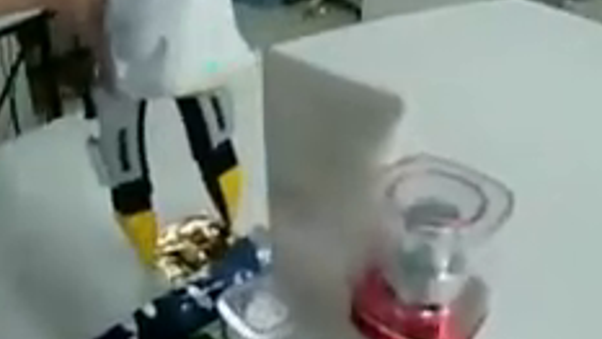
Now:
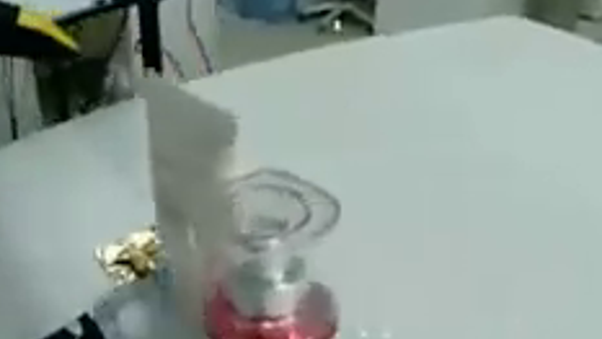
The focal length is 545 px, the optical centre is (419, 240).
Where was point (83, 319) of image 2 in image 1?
[138, 316]
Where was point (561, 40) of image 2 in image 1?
[569, 22]
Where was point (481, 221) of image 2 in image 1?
[527, 201]
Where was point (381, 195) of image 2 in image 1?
hidden
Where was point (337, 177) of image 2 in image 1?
hidden
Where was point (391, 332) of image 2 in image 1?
hidden
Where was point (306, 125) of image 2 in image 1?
hidden
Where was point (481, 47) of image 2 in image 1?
[492, 29]
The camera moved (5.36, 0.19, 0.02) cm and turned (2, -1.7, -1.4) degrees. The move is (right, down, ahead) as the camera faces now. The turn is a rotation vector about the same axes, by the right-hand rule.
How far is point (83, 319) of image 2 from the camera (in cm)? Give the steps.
In image 1: (138, 316)
Lens distortion: too large to triangulate
Depth by eye ~ 30.4 cm
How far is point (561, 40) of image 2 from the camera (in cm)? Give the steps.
In image 1: (569, 22)
Lens distortion: too large to triangulate
Depth by eye ~ 101.4 cm
